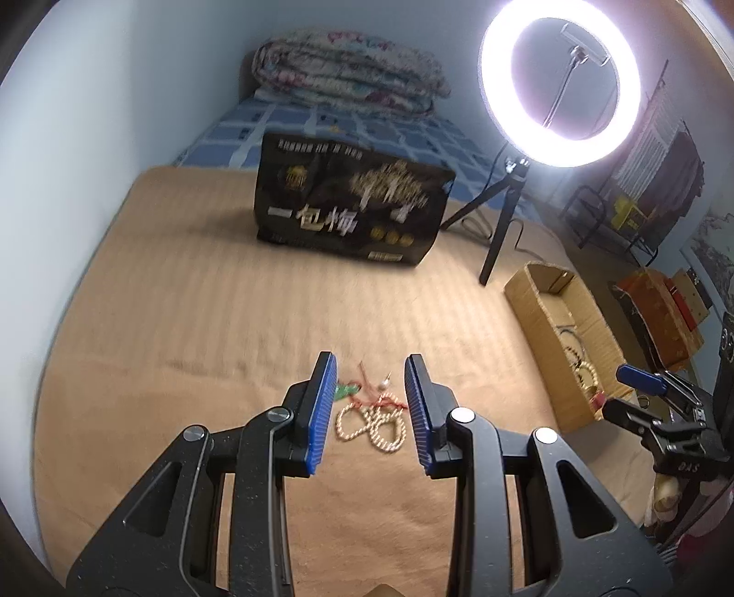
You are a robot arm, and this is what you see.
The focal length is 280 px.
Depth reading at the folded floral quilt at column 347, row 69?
0.782 meters
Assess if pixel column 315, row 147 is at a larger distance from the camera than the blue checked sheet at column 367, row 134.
nope
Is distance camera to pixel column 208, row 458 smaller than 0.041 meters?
nope
